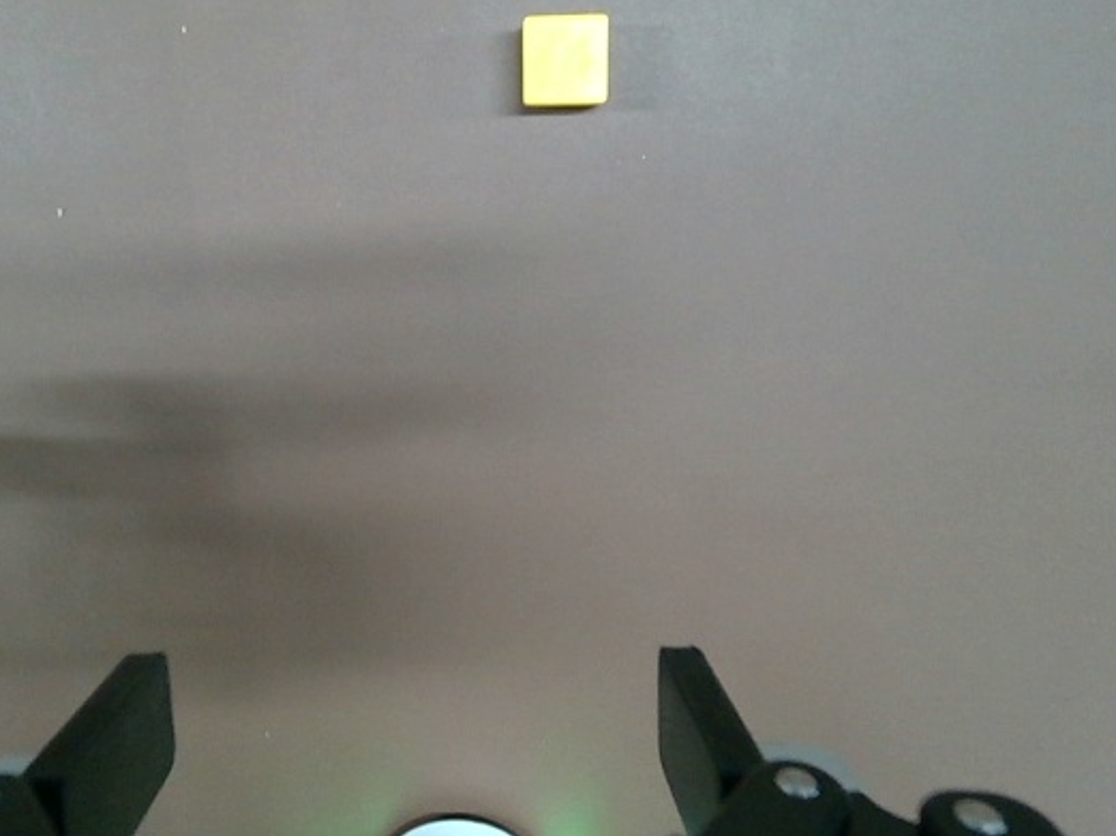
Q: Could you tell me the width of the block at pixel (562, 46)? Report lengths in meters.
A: 0.049
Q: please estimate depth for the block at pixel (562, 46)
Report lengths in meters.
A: 0.482
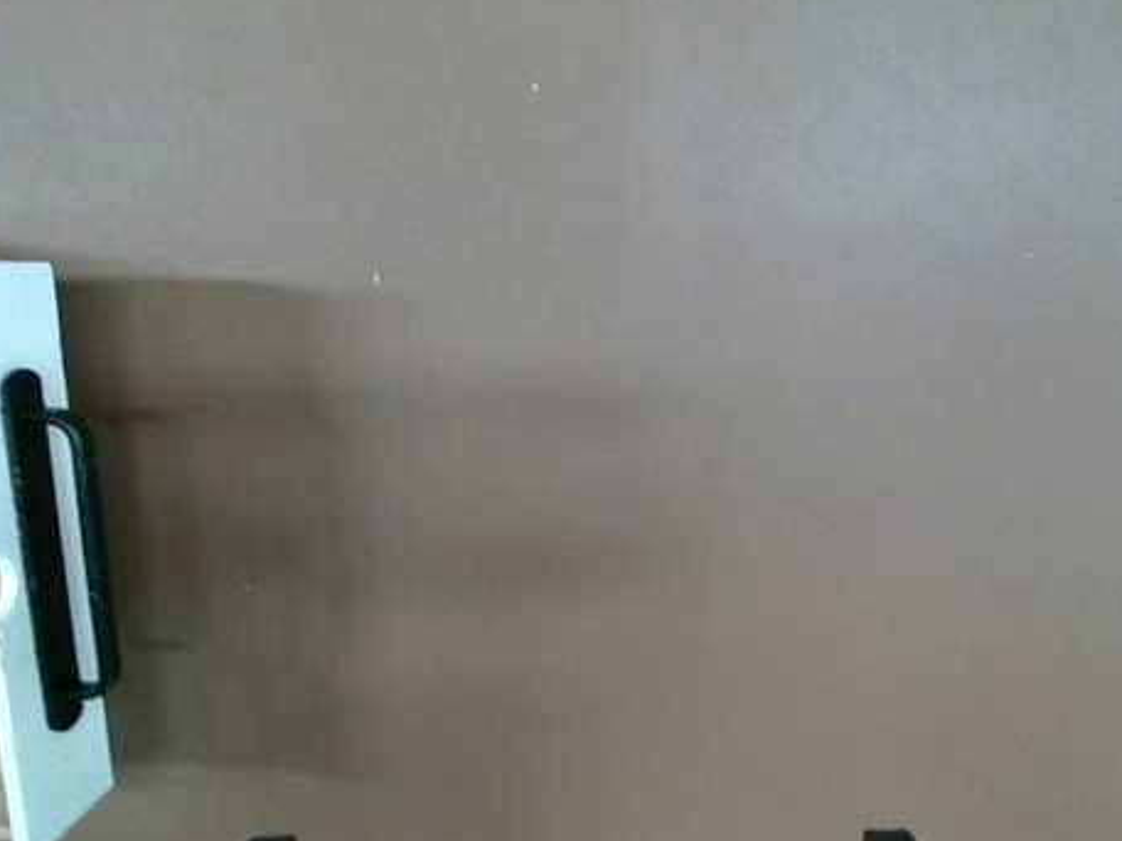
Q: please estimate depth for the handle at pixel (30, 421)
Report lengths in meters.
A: 0.494
